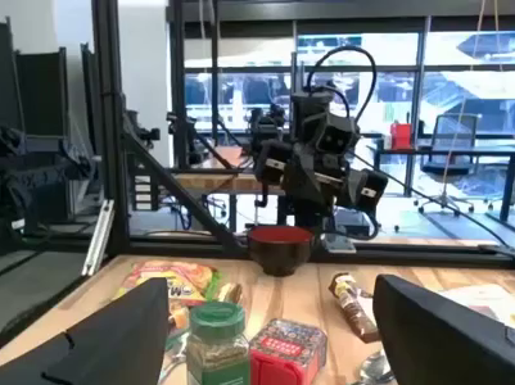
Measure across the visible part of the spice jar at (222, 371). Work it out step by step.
True size ≈ 4.9 cm
Edges: (188, 373), (250, 371)
Size in the image = √((250 - 188)² + (373 - 371)²) = 62 px
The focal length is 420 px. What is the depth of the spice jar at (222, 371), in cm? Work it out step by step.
Depth = focal length · true size / size in the image = 420 · 4.9 / 62 = 33.2 cm
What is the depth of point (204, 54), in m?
4.44
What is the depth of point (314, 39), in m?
4.60
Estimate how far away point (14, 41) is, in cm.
295.1
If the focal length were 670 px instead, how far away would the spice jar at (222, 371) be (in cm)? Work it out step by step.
Depth = focal length · true size / size in the image = 670 · 4.9 / 62 = 53.0 cm
